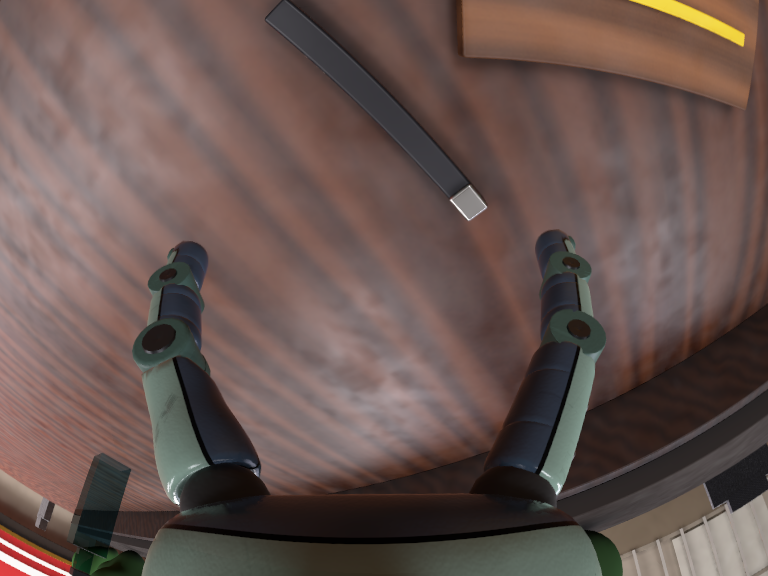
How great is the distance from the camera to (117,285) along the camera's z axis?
249 millimetres

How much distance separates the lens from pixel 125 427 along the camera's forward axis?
41.6 cm

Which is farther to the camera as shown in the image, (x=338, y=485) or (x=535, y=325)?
(x=338, y=485)

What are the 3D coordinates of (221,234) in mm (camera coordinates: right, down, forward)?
(-109, -36, 225)

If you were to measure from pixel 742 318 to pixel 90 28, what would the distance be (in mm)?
682

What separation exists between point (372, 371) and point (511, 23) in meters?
0.281

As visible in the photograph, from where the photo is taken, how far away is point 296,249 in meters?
0.234

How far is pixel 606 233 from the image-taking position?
22.8cm

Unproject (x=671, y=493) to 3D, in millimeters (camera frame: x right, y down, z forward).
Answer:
(445, 318, 374)

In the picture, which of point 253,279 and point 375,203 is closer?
point 375,203

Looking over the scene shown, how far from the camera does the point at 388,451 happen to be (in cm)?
42.5

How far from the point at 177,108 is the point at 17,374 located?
55.3cm

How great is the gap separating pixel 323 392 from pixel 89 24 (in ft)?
1.164

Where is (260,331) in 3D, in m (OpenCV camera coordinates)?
(-0.101, 0.035, 0.283)

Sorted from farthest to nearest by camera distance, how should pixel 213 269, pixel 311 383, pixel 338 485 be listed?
pixel 338 485 > pixel 311 383 > pixel 213 269

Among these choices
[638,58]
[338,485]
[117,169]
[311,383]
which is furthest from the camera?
[338,485]

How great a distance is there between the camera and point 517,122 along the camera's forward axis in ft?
0.597

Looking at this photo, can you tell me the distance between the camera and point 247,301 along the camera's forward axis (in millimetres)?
262

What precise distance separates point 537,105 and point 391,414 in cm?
31.3

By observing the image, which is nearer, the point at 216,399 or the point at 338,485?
the point at 216,399

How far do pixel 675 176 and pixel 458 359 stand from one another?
0.235m

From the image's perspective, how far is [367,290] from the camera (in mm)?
258

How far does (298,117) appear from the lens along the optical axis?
0.589 feet
